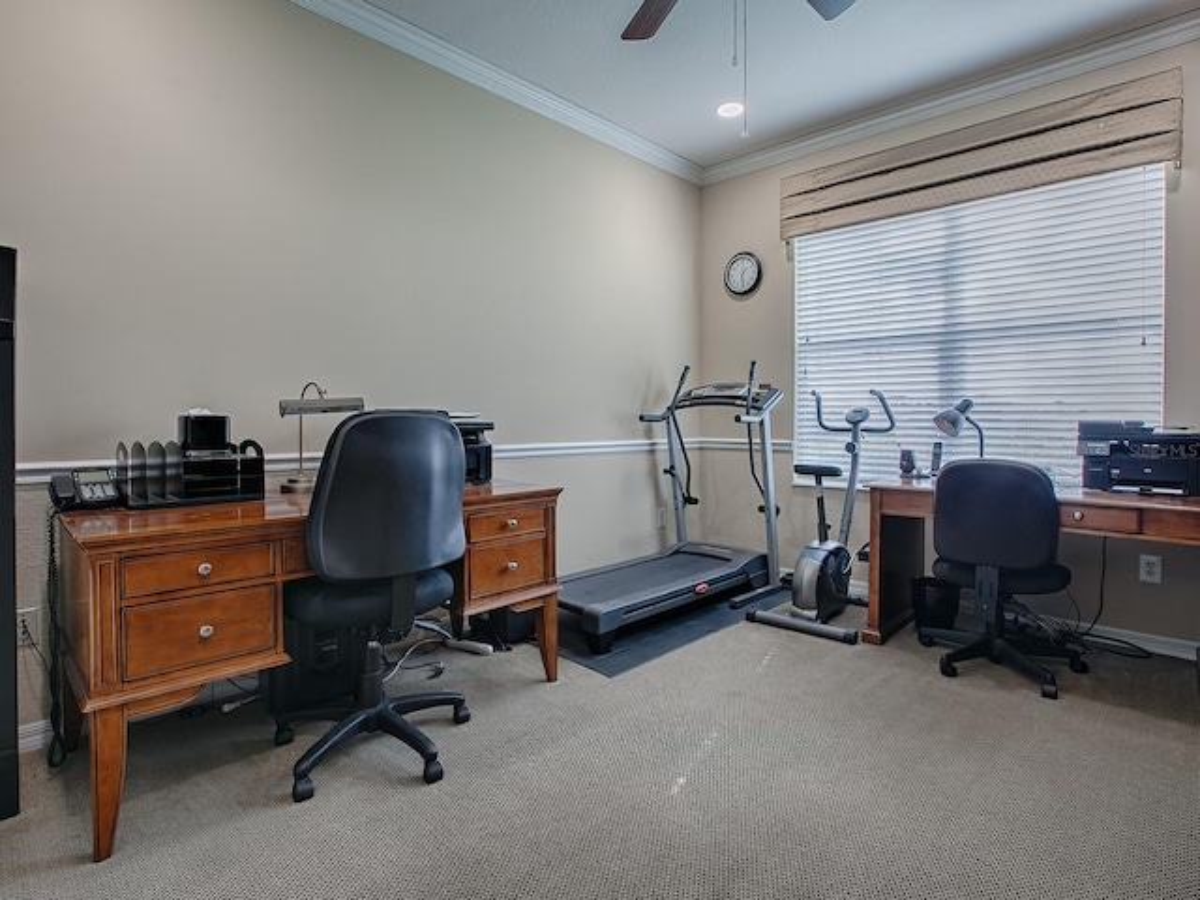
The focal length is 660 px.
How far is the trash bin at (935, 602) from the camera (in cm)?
333.0
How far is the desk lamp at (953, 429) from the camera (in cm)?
327.4
